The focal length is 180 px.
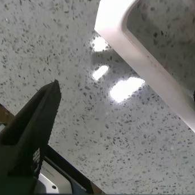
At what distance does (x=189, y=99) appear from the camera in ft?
0.376

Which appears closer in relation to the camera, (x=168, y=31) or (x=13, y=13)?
(x=168, y=31)

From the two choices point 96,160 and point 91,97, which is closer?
point 91,97

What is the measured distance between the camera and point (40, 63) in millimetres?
175

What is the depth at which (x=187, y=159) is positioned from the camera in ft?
0.564

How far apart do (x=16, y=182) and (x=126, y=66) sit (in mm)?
114

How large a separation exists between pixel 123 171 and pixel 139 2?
0.170 metres

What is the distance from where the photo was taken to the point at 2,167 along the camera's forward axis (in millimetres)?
71

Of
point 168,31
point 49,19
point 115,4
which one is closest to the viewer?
point 115,4

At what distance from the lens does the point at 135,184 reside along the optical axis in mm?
208

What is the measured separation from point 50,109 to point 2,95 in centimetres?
12.1

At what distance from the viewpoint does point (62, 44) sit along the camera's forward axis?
0.159m

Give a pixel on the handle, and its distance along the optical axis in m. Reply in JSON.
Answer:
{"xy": [159, 73], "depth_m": 0.109}

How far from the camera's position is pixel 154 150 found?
7.04 inches

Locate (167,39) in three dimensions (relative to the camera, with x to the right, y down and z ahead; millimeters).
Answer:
(52, -43, 132)

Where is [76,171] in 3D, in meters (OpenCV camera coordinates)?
(-0.034, 0.125, 0.315)

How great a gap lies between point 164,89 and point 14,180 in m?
0.092

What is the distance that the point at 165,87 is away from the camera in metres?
0.112
